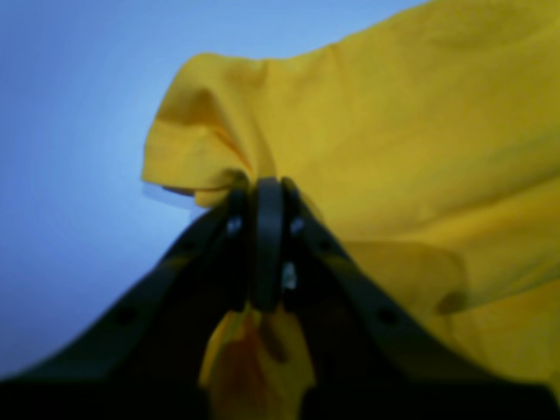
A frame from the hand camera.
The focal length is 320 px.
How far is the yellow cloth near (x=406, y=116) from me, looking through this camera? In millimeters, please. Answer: 133
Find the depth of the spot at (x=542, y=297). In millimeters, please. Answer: 134
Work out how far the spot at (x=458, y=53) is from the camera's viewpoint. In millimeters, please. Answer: 136
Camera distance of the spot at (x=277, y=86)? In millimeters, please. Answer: 128
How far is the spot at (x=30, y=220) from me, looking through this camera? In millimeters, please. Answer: 138
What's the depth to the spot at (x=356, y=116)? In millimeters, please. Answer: 132
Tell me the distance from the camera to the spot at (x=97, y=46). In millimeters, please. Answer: 139
